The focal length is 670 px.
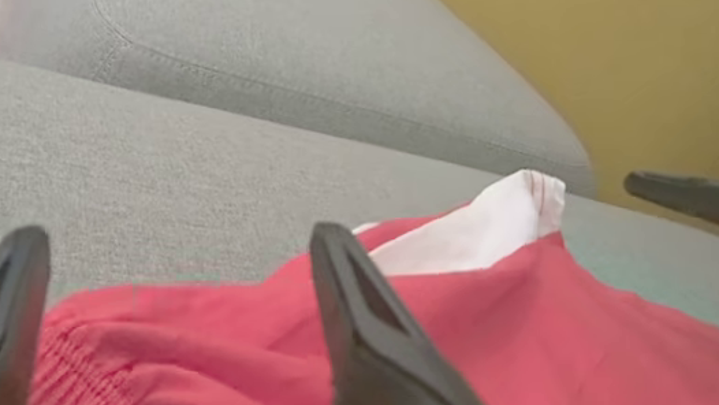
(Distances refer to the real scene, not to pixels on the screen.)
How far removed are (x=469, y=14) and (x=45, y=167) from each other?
908 millimetres

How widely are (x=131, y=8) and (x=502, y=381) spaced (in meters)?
0.415

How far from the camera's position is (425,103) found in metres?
0.628

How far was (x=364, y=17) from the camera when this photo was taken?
684 millimetres

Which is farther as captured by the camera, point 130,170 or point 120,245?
point 130,170

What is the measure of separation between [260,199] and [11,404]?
0.213 meters

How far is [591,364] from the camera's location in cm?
26.0

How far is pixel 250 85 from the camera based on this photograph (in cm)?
52.6

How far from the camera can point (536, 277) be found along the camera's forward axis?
28.9 cm

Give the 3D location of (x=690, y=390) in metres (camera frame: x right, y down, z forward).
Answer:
(0.110, 0.064, 0.263)

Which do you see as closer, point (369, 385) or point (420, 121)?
point (369, 385)

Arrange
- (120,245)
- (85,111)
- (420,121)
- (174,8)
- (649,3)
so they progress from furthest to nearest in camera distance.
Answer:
(649,3), (420,121), (174,8), (85,111), (120,245)

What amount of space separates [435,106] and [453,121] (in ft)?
0.067

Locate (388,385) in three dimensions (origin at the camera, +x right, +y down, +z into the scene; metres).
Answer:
(0.003, 0.021, 0.081)

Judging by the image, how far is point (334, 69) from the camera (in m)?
0.584

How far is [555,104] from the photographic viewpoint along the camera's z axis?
889mm

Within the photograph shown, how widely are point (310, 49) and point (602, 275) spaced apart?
299 mm

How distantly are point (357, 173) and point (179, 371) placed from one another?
238 mm

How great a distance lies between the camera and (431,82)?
64.9cm

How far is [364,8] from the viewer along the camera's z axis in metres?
0.703

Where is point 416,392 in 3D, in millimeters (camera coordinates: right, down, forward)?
(6, 21, 78)

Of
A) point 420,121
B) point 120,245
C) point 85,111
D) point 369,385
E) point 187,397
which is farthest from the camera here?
point 420,121

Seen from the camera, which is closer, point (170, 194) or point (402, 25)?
point (170, 194)
